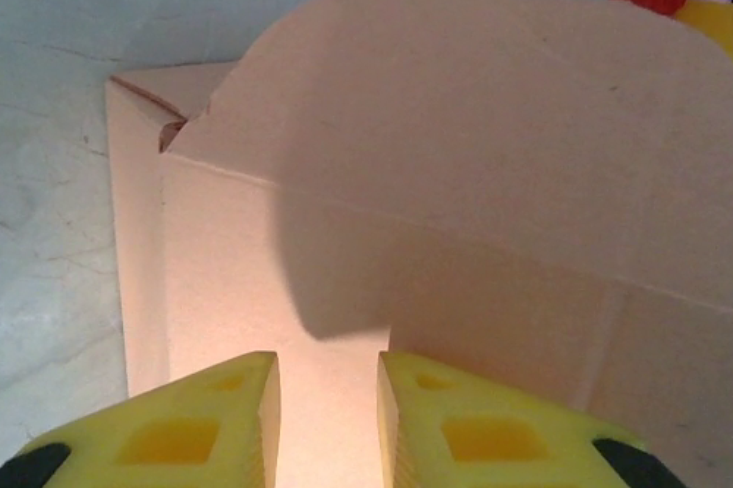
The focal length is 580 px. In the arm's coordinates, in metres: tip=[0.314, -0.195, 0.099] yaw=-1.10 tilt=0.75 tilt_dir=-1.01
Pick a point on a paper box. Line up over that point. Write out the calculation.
Paper box: pixel (524, 191)
Spot straight below the gripper: (263, 331)
Offset right in the picture ~ 0.020 m
Offset up in the picture ~ 0.033 m
Picture right, in the arm's axes = (cos(yaw), sin(yaw)) = (cos(-1.10), sin(-1.10)) = (0.454, -0.891)
Picture up, in the arm's axes = (-sin(yaw), cos(yaw)) = (0.891, 0.454)
Move = offset right * picture right + offset up * picture up = 0.020 * (0.454, -0.891) + 0.033 * (0.891, 0.454) = (0.038, -0.003) m
Goal = tip + move = (0.314, -0.195) + (0.038, -0.003) = (0.352, -0.198) m
Length of the move = sqrt(0.038**2 + (-0.003)**2) = 0.038 m
Lined up to begin with (within 0.02 m)? 0.038 >= 0.02, so no
